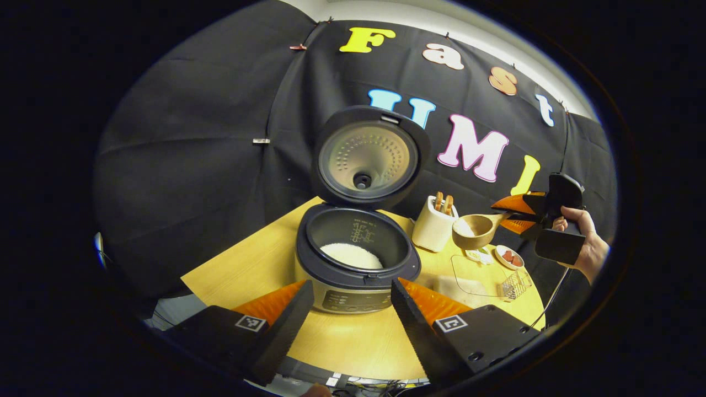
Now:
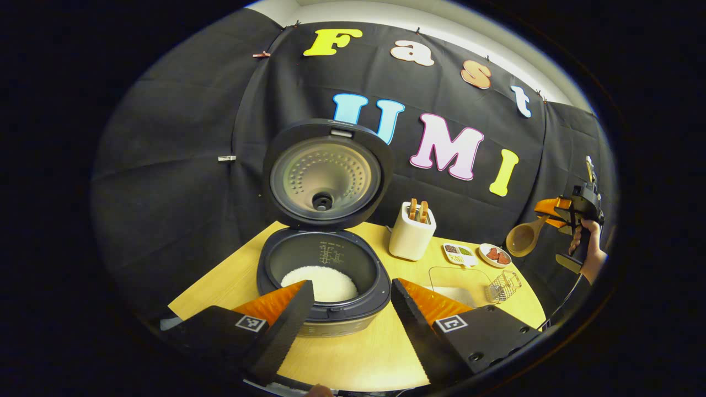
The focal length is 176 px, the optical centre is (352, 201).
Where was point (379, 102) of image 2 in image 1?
[412, 100]
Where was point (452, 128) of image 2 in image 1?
[479, 130]
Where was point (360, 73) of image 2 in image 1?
[394, 72]
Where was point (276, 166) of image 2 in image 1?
[326, 143]
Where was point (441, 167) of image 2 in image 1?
[467, 167]
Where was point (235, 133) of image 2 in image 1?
[271, 118]
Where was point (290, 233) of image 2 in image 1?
[328, 208]
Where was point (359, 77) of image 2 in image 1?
[393, 75]
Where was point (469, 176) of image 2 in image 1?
[492, 178]
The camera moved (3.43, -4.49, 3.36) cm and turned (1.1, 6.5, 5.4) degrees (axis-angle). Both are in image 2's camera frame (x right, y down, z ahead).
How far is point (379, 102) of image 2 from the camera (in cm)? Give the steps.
Match in image 1: (412, 100)
Lens distortion: too large to triangulate
Depth by eye: about 67.7 cm
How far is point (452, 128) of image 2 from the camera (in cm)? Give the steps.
Match in image 1: (479, 130)
Lens distortion: too large to triangulate
Depth by eye: about 66.3 cm
